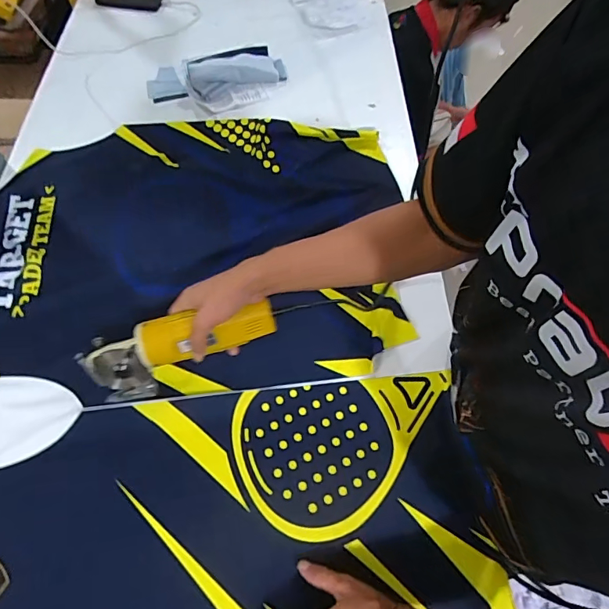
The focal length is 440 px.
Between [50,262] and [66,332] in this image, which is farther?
[50,262]

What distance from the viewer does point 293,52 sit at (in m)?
1.011

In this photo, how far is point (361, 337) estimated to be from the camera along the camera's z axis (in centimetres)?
66.1

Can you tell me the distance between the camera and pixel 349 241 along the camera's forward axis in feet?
1.641

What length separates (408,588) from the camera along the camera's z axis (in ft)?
1.654

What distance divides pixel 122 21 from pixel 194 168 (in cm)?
52.9

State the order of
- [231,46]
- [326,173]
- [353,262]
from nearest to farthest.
[353,262] < [326,173] < [231,46]

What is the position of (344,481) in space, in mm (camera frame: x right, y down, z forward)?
(52, 226, 564)

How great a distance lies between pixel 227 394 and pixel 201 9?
98.5cm

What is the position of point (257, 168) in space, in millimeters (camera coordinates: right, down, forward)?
(-89, -261, 847)

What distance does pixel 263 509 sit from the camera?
0.542 m

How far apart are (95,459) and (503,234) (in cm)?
54.7

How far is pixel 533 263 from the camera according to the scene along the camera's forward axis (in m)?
0.289

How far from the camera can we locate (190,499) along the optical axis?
1.804 ft

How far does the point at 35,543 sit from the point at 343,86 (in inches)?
39.44

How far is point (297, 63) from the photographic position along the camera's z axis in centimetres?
100.2

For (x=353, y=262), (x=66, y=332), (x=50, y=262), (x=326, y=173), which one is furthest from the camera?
(x=326, y=173)

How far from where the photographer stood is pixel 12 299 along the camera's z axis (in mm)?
687

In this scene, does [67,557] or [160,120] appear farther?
[160,120]

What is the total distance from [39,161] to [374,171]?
638mm

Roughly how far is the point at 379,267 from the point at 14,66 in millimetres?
1377

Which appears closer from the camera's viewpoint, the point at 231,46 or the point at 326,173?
the point at 326,173

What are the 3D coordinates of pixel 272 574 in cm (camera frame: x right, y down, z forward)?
(-3.6, 31.0, 50.7)
